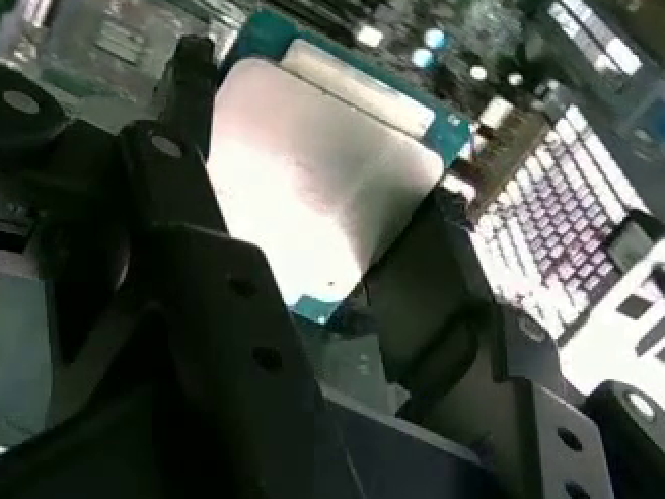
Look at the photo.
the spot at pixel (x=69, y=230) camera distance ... 103 millimetres
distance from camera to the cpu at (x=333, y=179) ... 146 millimetres
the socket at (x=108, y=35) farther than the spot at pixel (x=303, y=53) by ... 191 millimetres
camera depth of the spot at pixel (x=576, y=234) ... 269 millimetres
